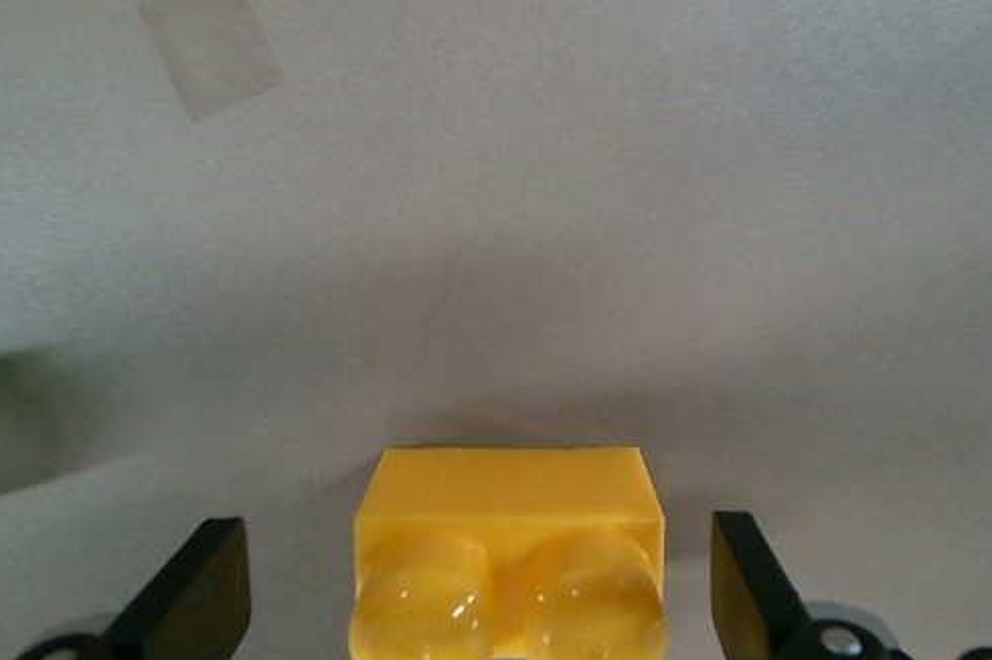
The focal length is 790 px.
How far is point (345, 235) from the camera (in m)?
0.184
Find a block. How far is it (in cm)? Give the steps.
Pixel: (497, 553)
Endpoints: (509, 450), (509, 656)
Size in pixels = 656 − 450 = 206 px
Real size ≈ 4.4 cm
Distance = focal length × real size / size in pixels = 790 × 4.4 / 206 = 16.9 cm
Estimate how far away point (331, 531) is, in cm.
19.1
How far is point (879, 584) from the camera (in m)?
0.197
